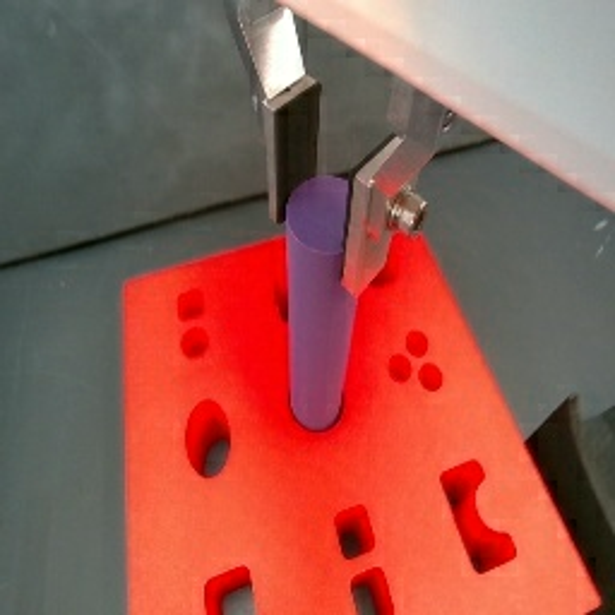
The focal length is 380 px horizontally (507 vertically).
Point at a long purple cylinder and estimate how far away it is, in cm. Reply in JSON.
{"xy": [320, 313], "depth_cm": 15.9}
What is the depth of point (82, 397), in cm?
29.2
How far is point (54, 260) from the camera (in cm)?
35.4
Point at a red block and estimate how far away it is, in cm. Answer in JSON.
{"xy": [426, 496], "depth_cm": 21.1}
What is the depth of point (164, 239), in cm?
36.5
